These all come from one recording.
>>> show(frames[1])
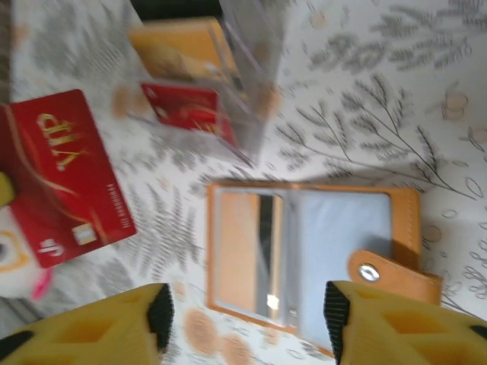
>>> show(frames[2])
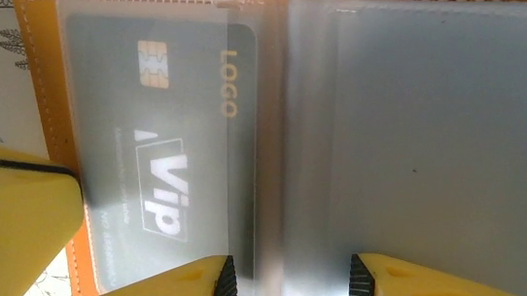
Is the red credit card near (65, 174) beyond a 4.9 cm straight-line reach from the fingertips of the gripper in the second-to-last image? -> yes
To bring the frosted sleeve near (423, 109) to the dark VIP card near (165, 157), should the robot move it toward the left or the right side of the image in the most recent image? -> left
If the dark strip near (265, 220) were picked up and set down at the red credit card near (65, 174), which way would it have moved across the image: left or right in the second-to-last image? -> left
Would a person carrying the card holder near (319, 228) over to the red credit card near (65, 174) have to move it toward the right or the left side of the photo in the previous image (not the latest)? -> left
